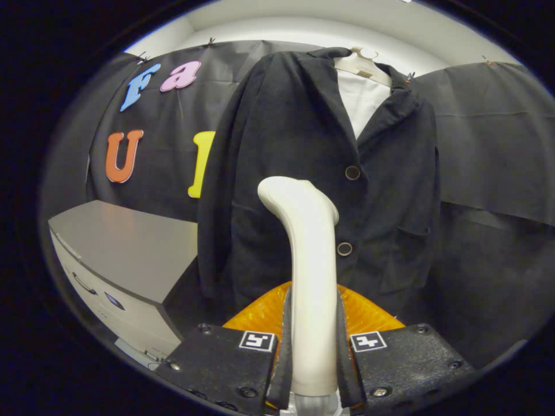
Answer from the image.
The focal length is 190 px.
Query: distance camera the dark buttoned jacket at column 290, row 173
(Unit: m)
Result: From the lens, the dark buttoned jacket at column 290, row 173 is about 0.242 m away.
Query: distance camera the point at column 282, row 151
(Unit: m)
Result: From the lens, the point at column 282, row 151 is about 0.240 m away.
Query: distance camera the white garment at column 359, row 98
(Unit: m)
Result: From the lens, the white garment at column 359, row 98 is about 0.238 m away.
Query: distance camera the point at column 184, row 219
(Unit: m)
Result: From the lens, the point at column 184, row 219 is about 0.740 m away.
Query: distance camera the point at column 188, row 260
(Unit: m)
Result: From the lens, the point at column 188, row 260 is about 0.292 m away.
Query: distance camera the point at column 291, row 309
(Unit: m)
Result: From the lens, the point at column 291, row 309 is about 0.098 m away.
